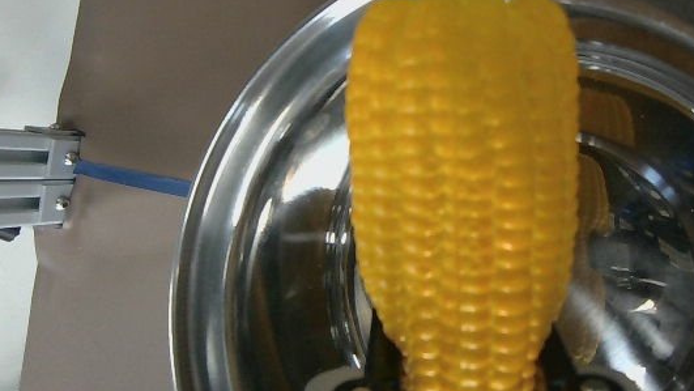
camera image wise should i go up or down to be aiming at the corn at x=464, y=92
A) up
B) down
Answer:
A
